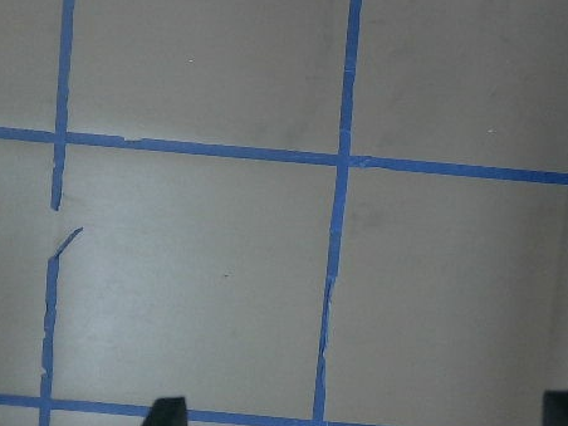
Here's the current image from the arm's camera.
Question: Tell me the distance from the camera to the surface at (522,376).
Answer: 51.3 cm

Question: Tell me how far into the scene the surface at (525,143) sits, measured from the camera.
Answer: 49.0 cm

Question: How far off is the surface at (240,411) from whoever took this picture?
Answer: 53.4 cm

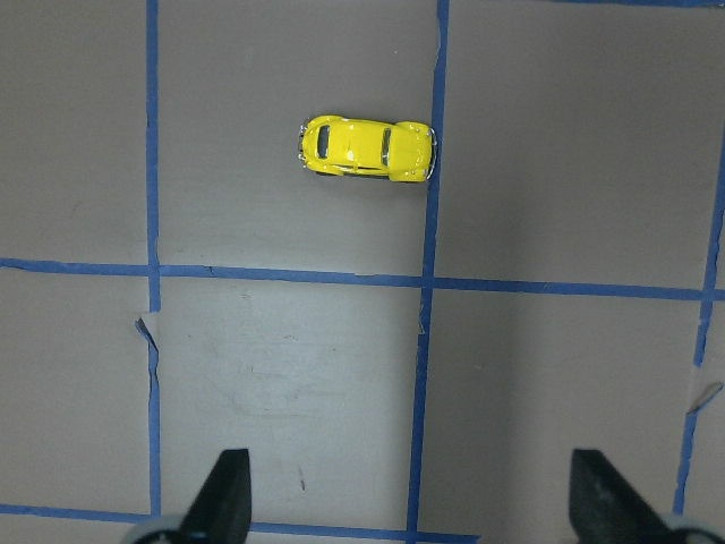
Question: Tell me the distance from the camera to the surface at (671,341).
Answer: 45.7 cm

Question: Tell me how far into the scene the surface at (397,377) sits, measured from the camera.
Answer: 46.8 cm

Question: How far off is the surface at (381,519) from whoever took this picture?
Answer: 48.7 cm

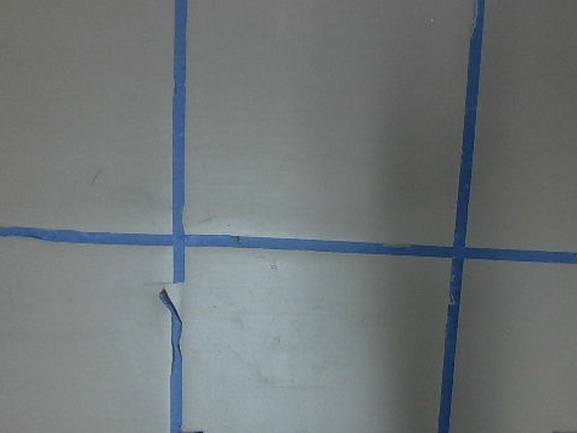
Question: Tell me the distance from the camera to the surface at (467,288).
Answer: 47.5 cm

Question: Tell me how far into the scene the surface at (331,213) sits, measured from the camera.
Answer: 47.6 cm

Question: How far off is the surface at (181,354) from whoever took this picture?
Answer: 50.1 cm

